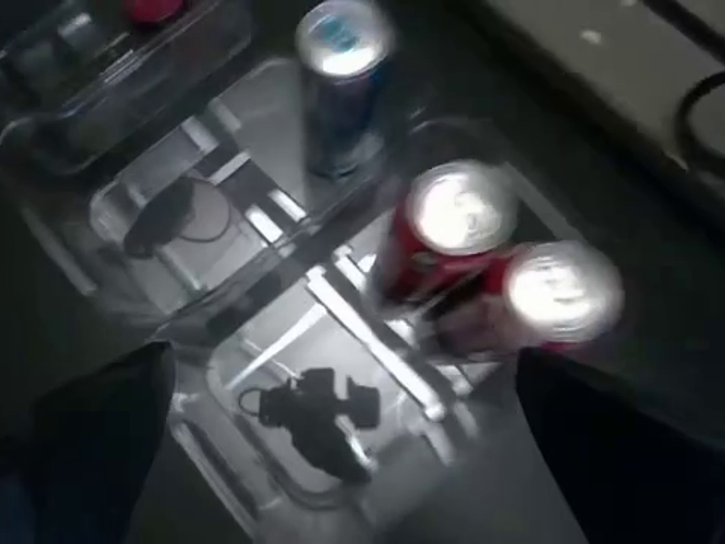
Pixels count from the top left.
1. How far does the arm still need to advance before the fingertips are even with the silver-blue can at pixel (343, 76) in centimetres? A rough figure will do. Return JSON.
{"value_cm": 20}
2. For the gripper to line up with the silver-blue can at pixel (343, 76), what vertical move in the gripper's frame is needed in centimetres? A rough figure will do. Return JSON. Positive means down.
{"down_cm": -7}
